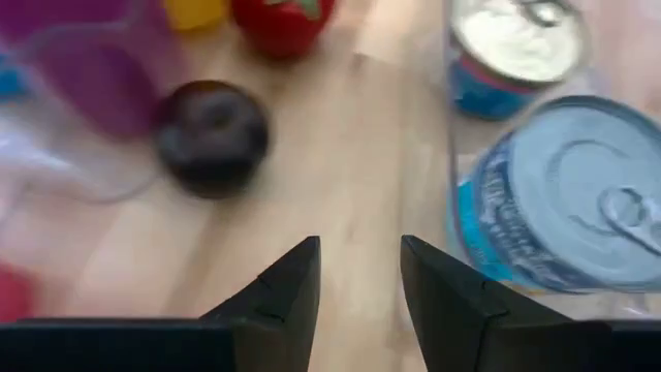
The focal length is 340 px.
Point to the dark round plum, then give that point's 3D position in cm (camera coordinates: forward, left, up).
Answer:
(212, 138), at (14.4, 5.2, 2.2)

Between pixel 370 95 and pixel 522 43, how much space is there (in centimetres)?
9.1

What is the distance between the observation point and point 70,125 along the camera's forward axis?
0.618 feet

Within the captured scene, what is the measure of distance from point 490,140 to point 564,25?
0.077m

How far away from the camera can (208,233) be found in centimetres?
17.8

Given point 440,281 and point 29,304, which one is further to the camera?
point 29,304

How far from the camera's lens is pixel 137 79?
0.155 m

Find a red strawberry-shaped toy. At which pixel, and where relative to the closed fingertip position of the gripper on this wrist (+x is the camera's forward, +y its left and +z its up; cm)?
[284,21], offset (7.0, 3.6, 11.0)

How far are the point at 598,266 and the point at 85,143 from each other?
0.254 meters

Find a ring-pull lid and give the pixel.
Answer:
(563,202)

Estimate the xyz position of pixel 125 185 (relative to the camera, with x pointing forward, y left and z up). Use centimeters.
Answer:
(18.1, 11.3, 0.2)

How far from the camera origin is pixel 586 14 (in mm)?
276

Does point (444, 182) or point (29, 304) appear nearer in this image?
point (29, 304)

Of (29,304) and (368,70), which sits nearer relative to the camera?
(29,304)

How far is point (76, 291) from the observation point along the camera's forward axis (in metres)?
0.161

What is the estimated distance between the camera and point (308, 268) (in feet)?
0.262

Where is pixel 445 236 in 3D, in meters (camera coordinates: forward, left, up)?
(0.193, -0.065, -0.027)

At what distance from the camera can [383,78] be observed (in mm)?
227

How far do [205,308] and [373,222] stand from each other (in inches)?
3.88

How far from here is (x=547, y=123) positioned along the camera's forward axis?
0.477 feet
